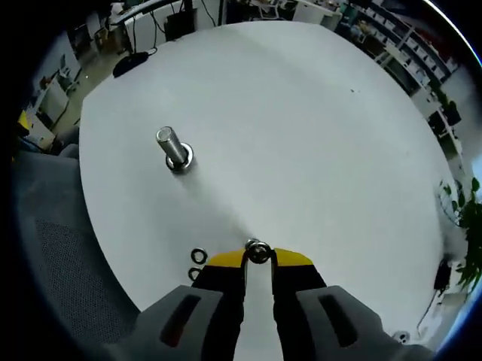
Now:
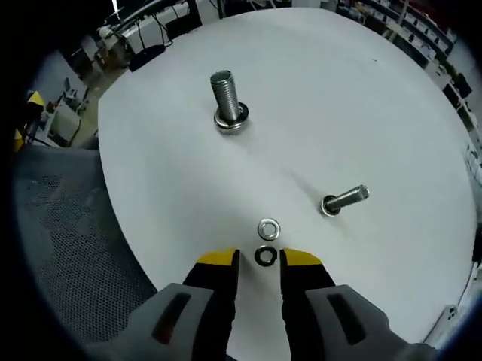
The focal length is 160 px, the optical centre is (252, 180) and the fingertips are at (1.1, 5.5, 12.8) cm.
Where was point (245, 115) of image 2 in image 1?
[189, 160]
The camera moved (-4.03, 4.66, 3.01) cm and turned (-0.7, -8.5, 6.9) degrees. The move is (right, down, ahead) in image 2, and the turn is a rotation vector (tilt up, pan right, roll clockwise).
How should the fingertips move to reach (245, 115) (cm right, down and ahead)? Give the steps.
In image 1: (189, 160)
Lens distortion: small
With the camera's turn undone = (189, 160) rotated by (0.7, 8.5, -6.9) degrees = (213, 165)
Parallax in y = 165 − 115 = 50 px
Pixels from centre = 165 − 180 = -15 px
Depth = (focal length × move down − pixels from centre × move ahead) / parallax = (160 × 4.66 − (-15) × 3.01) / 50 = (745.6 − (-45.15)) / 50 = 790.75 / 50 = 15.8 cm
Right of the camera ≈ -0.7 cm
Down from the camera ≈ -6.8 cm
Offset = (right, down, depth) − fingertips = (-0.7, -6.8, 15.8) − (1.1, 5.5, 12.8) = (-1.8, -12.3, 3.0) cm
Between the fingers? no
